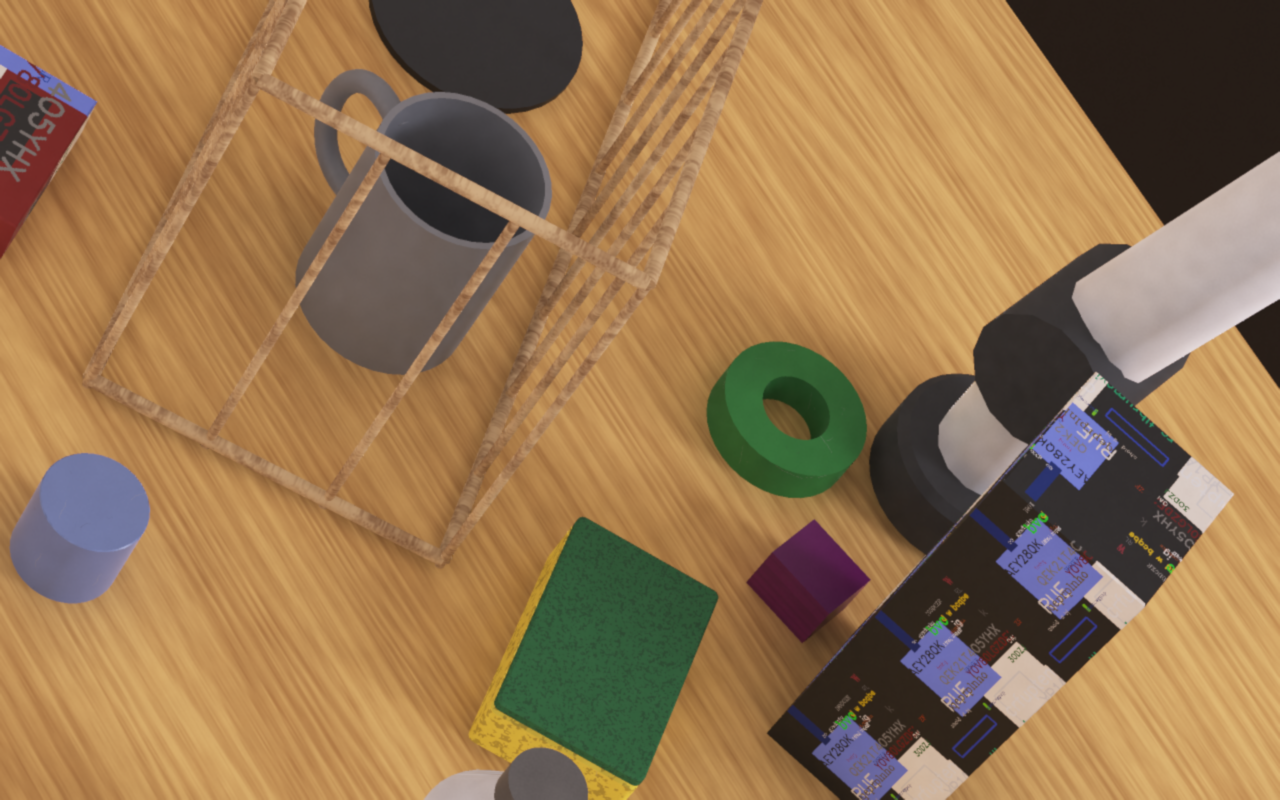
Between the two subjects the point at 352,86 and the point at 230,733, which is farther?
the point at 352,86

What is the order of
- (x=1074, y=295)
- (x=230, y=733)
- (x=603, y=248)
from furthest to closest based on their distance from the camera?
(x=603, y=248), (x=1074, y=295), (x=230, y=733)

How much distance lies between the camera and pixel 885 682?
5.096 ft

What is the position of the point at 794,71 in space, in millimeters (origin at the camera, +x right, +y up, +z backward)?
(72, 152, -1821)

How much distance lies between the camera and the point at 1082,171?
6.118ft

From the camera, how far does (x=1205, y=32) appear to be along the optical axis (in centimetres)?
223.1

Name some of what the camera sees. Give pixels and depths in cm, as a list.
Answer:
- block (808, 580): 163.0 cm
- cylinder (79, 528): 147.8 cm

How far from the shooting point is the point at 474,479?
5.283ft

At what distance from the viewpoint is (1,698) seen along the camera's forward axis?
1474mm

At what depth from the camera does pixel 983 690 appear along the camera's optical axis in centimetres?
152.4

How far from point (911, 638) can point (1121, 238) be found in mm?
382

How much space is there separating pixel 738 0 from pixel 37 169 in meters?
0.289

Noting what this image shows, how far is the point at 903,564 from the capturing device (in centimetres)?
169.0

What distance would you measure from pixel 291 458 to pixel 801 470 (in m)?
0.225

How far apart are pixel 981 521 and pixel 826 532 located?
0.594 ft

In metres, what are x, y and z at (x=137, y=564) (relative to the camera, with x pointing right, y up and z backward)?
(-0.196, -0.064, -1.530)

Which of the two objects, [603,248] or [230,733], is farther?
[603,248]

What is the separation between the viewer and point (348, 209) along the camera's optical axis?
56.85 inches
